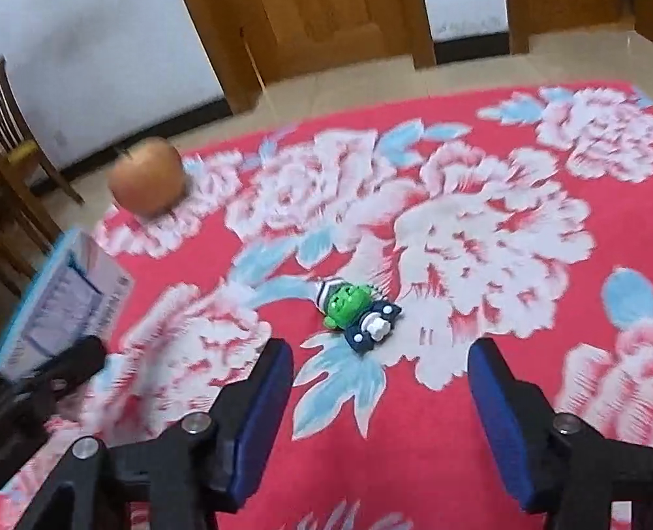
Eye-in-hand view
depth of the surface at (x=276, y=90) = 190.5 cm
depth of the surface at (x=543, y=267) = 18.7 cm
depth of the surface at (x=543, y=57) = 142.4 cm
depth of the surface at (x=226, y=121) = 183.6 cm
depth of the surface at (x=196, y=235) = 30.4 cm
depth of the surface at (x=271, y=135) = 37.4 cm
